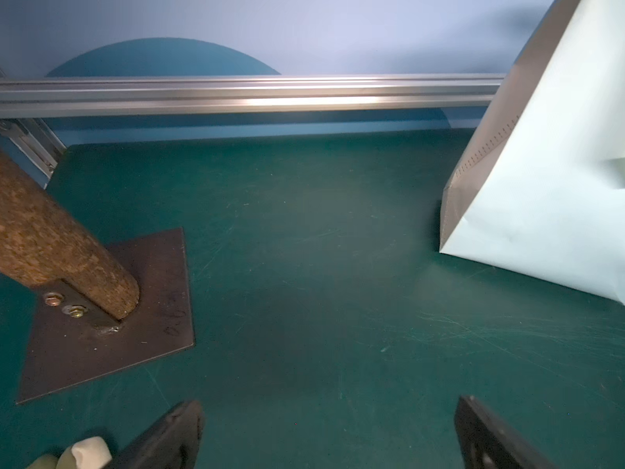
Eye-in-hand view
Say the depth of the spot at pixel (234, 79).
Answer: The spot at pixel (234, 79) has a depth from the camera of 35.0 cm.
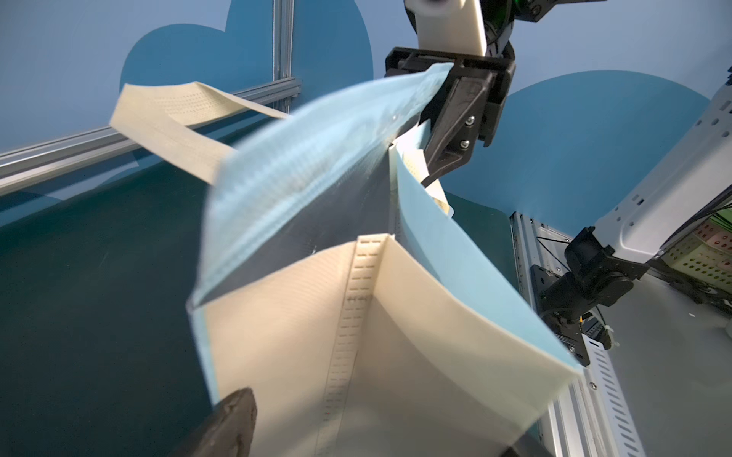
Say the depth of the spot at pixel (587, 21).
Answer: The spot at pixel (587, 21) has a depth from the camera of 45.6 cm.
